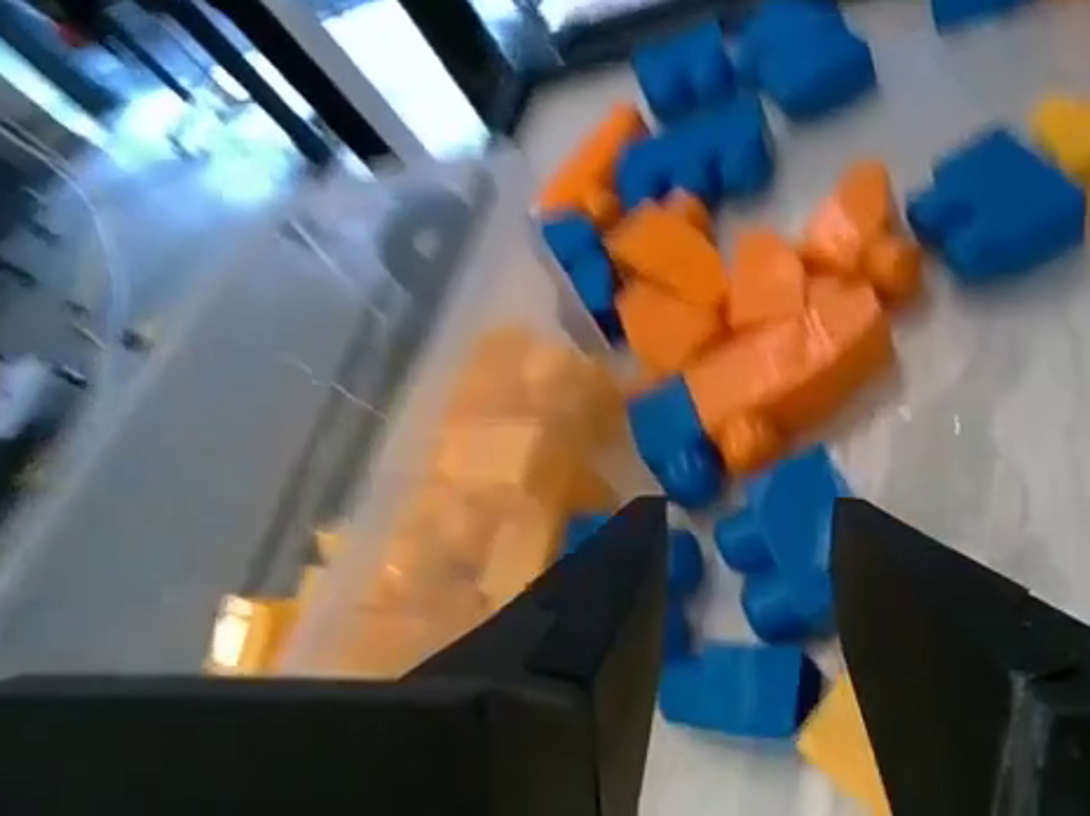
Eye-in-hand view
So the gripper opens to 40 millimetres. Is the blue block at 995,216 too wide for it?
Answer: Yes
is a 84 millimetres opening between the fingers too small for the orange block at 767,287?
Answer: No
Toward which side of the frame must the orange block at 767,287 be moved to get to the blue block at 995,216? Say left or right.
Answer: Right
